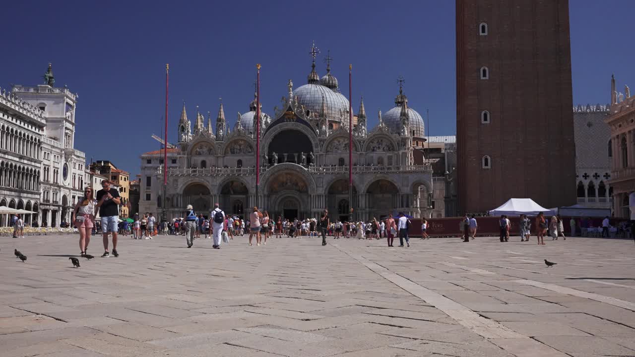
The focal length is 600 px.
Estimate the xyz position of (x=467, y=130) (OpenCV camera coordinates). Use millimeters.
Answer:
(10225, -3273, 41000)

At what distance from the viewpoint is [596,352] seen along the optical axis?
153 inches

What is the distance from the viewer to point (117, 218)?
1178 centimetres

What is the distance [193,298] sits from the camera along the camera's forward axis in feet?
20.7

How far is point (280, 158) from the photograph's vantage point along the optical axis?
57969mm

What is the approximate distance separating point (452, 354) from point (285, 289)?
3.63 meters

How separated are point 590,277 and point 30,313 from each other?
7.47m

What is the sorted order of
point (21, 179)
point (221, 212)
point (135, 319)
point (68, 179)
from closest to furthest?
point (135, 319) < point (221, 212) < point (21, 179) < point (68, 179)

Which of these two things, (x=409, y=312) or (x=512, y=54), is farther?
(x=512, y=54)

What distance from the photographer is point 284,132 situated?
5856 cm

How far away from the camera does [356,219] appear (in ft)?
181

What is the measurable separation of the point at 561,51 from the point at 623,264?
3236 centimetres

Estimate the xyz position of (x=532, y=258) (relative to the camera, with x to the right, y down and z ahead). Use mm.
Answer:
(5056, 1876, 14133)

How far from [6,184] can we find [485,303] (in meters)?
49.9

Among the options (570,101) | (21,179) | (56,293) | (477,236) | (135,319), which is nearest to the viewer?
(135,319)

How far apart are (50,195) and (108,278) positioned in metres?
56.0

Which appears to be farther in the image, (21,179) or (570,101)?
(21,179)

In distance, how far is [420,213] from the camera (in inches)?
2244

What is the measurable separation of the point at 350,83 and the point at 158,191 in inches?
1212

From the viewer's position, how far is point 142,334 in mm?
4414

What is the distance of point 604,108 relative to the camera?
56.9 meters

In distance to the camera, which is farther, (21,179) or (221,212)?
(21,179)

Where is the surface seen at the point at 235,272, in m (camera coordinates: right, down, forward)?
(-1.29, 1.49, 9.45)
